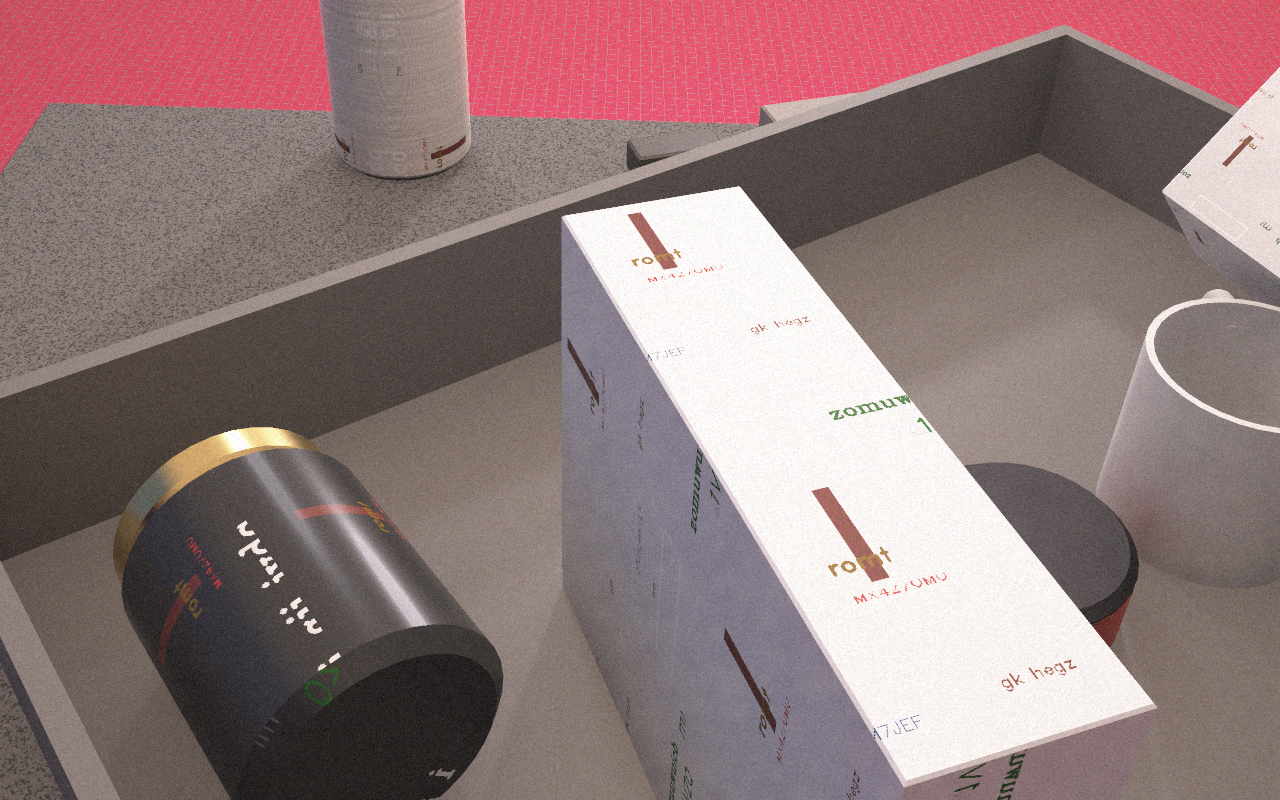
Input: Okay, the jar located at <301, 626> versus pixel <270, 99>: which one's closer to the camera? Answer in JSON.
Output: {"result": "jar located at <301, 626>"}
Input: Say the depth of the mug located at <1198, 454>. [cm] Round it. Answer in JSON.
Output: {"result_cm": 51}
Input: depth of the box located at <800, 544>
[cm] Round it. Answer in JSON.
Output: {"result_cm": 32}
